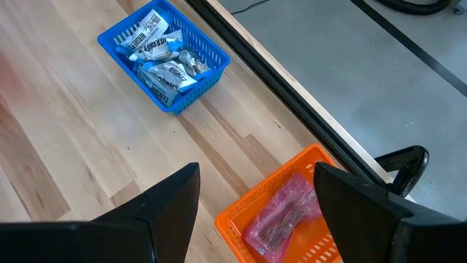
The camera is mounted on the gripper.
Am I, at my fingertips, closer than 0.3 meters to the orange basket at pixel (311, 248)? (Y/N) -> Y
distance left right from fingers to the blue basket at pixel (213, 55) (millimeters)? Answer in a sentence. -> Measured left/right from the fingertips, the blue basket at pixel (213, 55) sits 47 millimeters to the left.
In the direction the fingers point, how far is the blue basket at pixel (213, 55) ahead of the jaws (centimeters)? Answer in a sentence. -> The gripper's remaining advance to be level with the blue basket at pixel (213, 55) is 26 centimeters.
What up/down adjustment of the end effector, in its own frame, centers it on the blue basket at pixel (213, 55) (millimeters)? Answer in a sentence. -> In the tool frame, the vertical correction needed to align with the blue basket at pixel (213, 55) is 38 millimeters up.
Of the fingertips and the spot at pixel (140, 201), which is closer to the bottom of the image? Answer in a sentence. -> The spot at pixel (140, 201) is nearer the bottom of the image than the fingertips.
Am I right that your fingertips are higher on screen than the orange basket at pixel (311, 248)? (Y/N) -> Y.
